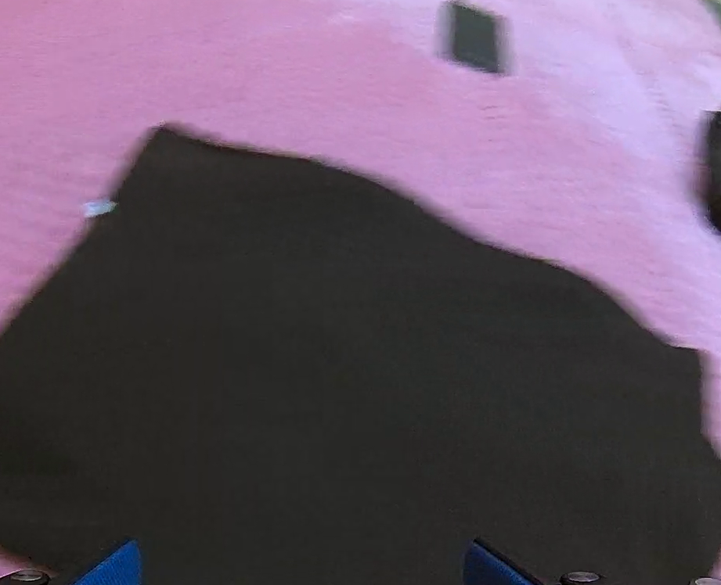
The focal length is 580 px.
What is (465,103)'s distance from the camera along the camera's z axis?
1.747 ft

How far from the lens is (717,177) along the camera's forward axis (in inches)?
23.65

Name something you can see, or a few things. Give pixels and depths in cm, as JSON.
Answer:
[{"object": "spread", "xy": [324, 59], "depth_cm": 51.7}]

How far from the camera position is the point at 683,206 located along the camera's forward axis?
0.559 m

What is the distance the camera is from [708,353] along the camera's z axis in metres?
0.442

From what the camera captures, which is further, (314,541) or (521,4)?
(521,4)

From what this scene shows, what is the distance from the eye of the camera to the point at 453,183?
17.95 inches

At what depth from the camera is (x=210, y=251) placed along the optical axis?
0.350 m

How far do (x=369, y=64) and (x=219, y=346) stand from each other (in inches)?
13.70

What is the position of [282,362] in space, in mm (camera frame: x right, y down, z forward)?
(-44, 39, 318)

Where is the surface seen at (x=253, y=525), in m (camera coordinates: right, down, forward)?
(-0.053, 0.116, 0.264)

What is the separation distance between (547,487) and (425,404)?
9.3 centimetres

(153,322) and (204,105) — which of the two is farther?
(204,105)

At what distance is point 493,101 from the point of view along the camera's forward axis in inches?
21.72

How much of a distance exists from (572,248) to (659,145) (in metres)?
0.299

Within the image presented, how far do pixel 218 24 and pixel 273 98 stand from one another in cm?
13.6

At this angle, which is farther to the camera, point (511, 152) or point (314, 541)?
point (511, 152)

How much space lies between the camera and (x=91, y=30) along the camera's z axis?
469 millimetres
